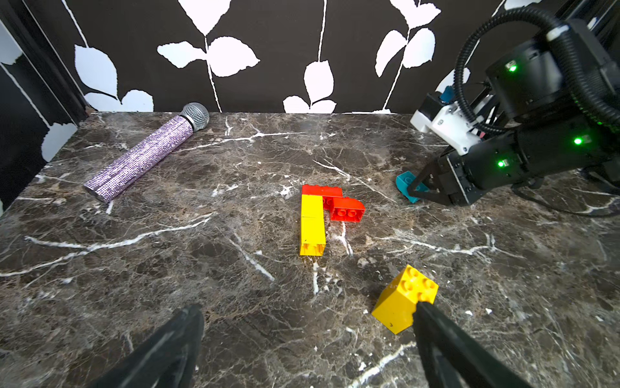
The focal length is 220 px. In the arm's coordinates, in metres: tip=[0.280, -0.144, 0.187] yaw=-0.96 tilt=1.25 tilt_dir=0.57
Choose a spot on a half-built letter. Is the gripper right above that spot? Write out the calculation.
Half-built letter: pixel (313, 218)
Going straight down, the gripper lands at: (285, 371)
Error right in the image ≈ 0.028 m
Error up in the image ≈ 0.154 m
Image right, in the arm's axes = (cos(yaw), sin(yaw)) = (cos(-0.96), sin(-0.96)) = (0.574, -0.819)
Image up, in the arm's axes = (-sin(yaw), cos(yaw)) = (0.819, 0.574)
Move = error right · image right + error up · image up = 0.028 · (0.574, -0.819) + 0.154 · (0.819, 0.574) = (0.142, 0.065) m
Target = tip + move = (0.280, -0.144) + (0.142, 0.065) = (0.422, -0.079) m
Distance to move = √(0.142² + 0.065²) = 0.156 m
Lined up (within 0.02 m)? 0.156 ≥ 0.02, so no
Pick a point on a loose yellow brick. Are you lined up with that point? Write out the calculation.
Loose yellow brick: pixel (400, 299)
Going straight down, the gripper lands at: (285, 371)
Error right in the image ≈ 0.104 m
Error up in the image ≈ 0.043 m
Image right, in the arm's axes = (cos(yaw), sin(yaw)) = (cos(-0.96), sin(-0.96)) = (0.574, -0.819)
Image up, in the arm's axes = (-sin(yaw), cos(yaw)) = (0.819, 0.574)
Move = error right · image right + error up · image up = 0.104 · (0.574, -0.819) + 0.043 · (0.819, 0.574) = (0.095, -0.060) m
Target = tip + move = (0.280, -0.144) + (0.095, -0.060) = (0.375, -0.204) m
Distance to move = √(0.095² + (-0.060)²) = 0.112 m
Lined up (within 0.02 m)? 0.112 ≥ 0.02, so no
